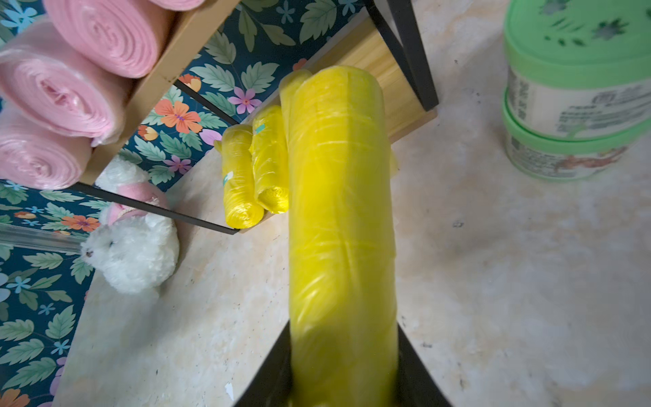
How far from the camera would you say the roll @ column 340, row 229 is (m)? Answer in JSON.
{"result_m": 0.073}
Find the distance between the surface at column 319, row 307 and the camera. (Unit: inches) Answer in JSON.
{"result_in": 2.7}
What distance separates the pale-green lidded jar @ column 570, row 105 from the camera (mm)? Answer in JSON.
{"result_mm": 102}
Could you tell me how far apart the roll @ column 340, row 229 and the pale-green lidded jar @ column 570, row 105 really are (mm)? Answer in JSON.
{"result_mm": 118}
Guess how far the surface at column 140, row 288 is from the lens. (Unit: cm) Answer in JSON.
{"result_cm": 35.3}
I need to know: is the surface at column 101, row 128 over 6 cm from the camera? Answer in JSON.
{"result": true}
